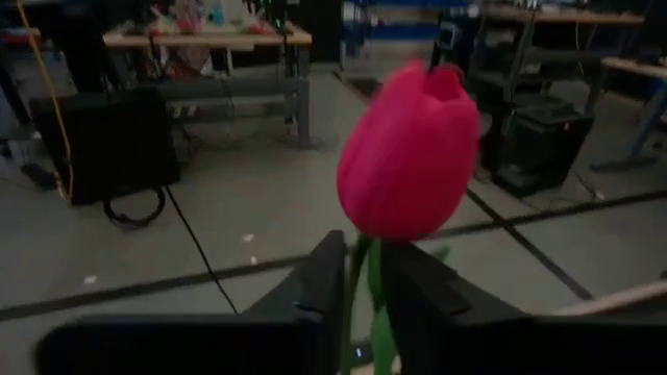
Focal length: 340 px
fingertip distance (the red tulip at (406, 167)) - 3.8 cm
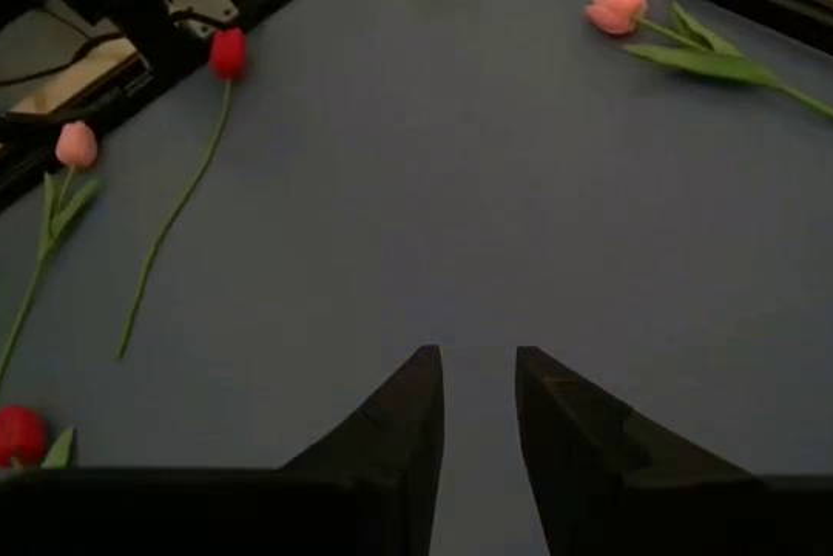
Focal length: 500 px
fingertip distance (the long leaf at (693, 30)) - 36.5 cm
